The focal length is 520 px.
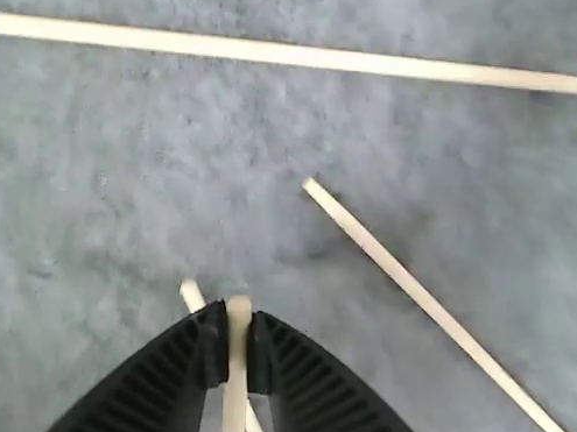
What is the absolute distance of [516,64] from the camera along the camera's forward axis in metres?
0.18

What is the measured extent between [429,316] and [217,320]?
107 millimetres

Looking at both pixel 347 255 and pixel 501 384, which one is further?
pixel 501 384

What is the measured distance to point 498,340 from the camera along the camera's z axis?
212 millimetres

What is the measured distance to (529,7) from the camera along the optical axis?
0.18 m

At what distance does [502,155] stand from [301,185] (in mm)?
73

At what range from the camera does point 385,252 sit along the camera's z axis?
0.19m

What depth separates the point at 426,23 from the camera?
0.560 feet

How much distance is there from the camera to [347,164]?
179mm

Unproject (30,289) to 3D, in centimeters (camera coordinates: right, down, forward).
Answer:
(-8.3, 2.4, 16.8)

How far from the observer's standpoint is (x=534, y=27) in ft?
0.58

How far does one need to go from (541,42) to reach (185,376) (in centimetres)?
15.8

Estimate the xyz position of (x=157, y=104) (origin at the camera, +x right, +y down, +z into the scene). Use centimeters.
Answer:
(-4.0, -3.4, 16.2)

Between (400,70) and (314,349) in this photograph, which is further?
(400,70)

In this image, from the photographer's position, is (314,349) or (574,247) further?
(574,247)

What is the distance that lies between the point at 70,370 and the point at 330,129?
12.1 centimetres

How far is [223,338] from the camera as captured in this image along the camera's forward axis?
0.398ft

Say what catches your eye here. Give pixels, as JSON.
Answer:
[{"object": "chopstick", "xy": [231, 426]}]
